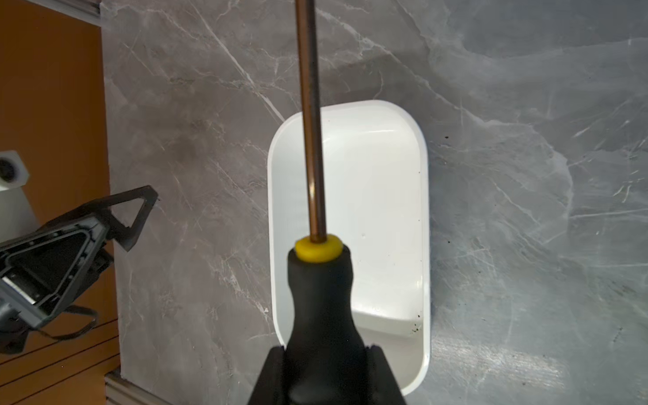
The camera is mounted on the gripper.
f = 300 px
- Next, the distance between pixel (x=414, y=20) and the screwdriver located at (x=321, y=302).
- 30.0 centimetres
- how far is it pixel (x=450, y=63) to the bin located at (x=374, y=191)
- 14.0 centimetres
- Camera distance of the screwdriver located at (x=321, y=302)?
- 8.4 centimetres
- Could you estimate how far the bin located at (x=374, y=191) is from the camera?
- 32.2 centimetres
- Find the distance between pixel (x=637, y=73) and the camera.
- 21.1 centimetres
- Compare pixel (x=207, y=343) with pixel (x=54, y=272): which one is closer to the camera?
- Pixel (x=54, y=272)
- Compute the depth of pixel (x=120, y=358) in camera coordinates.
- 67.5 centimetres
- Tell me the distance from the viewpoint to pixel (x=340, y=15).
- 33.2 centimetres
